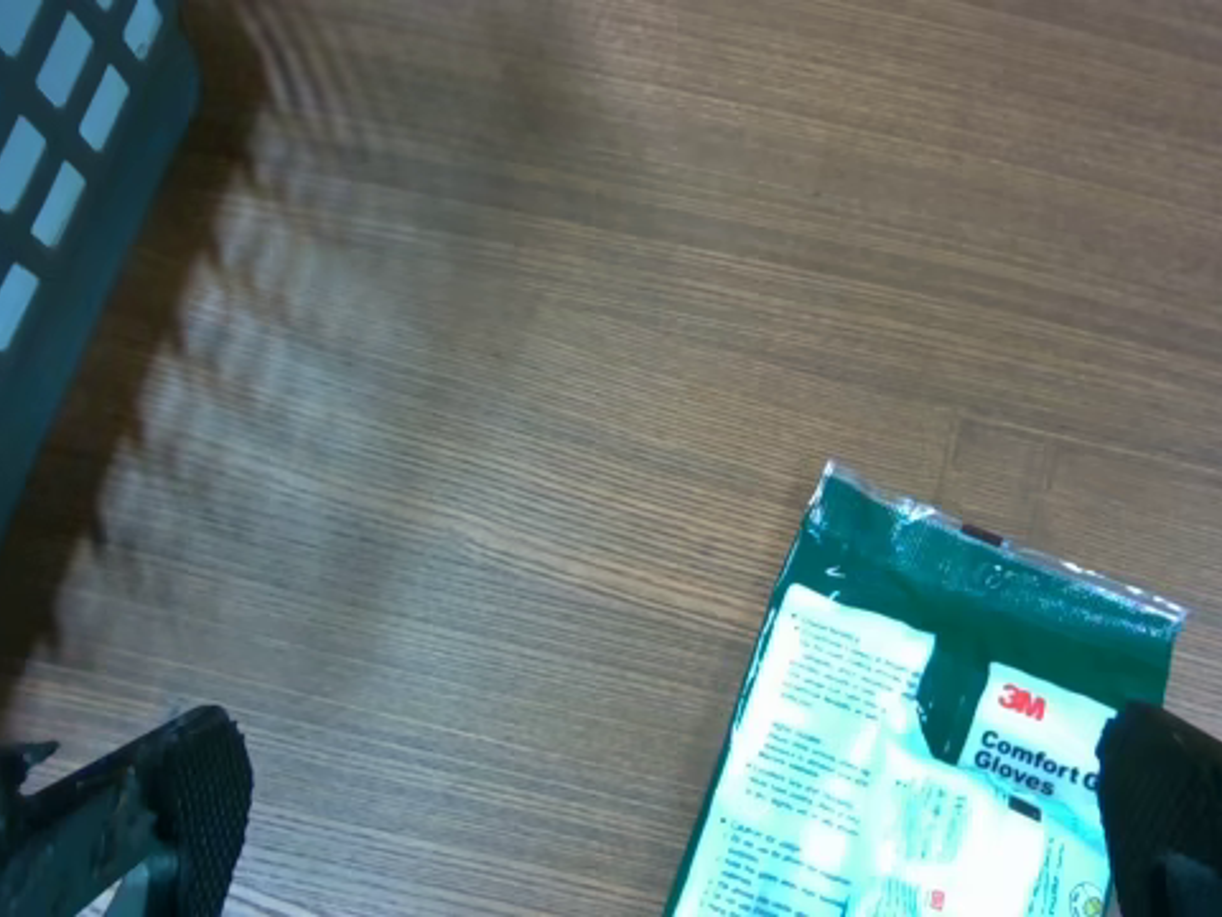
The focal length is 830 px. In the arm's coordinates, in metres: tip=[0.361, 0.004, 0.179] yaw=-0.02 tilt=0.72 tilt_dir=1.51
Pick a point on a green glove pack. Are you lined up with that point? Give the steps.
Green glove pack: at (958, 653)
Where the gripper would land, going straight down: (658, 707)
Gap right in the image ≈ 0.100 m
Gap up in the image ≈ 0.018 m
Image right, in the arm's axes = (cos(yaw), sin(yaw)) = (cos(-0.02), sin(-0.02)) = (1.000, -0.020)
Image up, in the arm's axes = (-sin(yaw), cos(yaw)) = (0.020, 1.000)
Move = gap right × image right + gap up × image up = 0.100 × (1.000, -0.020) + 0.018 × (0.020, 1.000) = (0.100, 0.016) m
New position = tip + move = (0.361, 0.004) + (0.100, 0.016) = (0.461, 0.020) m
Distance to move = √(0.100² + 0.016²) = 0.101 m
Lined up (within 0.02 m)? 0.101 ≥ 0.02, so no
